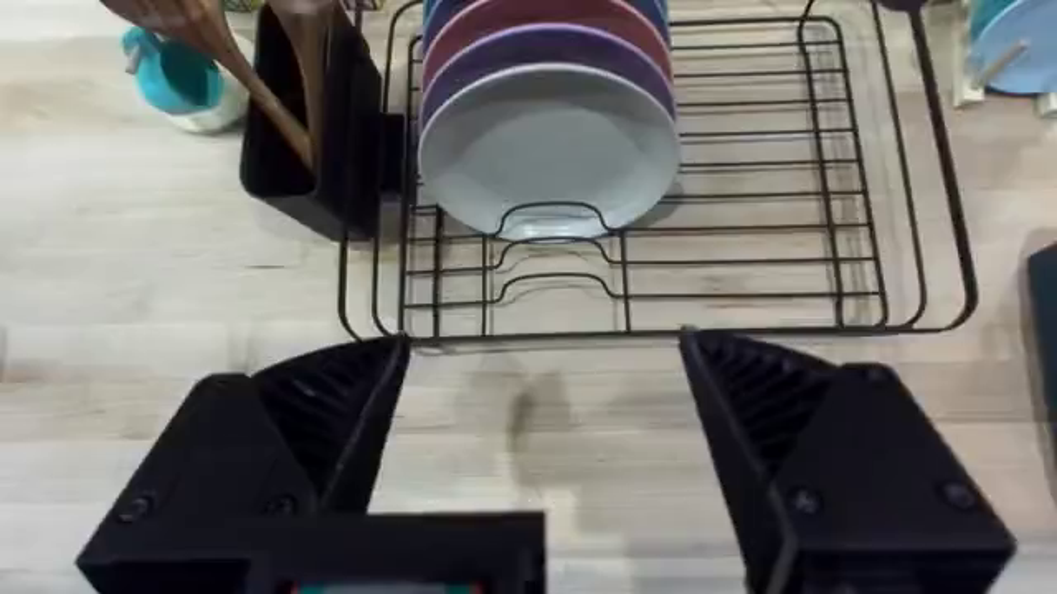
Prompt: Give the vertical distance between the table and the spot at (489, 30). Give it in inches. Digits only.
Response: 6.5

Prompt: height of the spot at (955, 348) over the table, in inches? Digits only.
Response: 0.0

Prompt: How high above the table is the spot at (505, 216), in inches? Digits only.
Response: 1.5

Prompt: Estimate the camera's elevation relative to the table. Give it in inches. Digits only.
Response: 18.2

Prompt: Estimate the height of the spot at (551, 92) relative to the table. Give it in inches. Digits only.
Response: 5.3

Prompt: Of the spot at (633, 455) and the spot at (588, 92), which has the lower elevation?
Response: spot at (633, 455)

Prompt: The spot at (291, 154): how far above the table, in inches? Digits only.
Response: 3.3

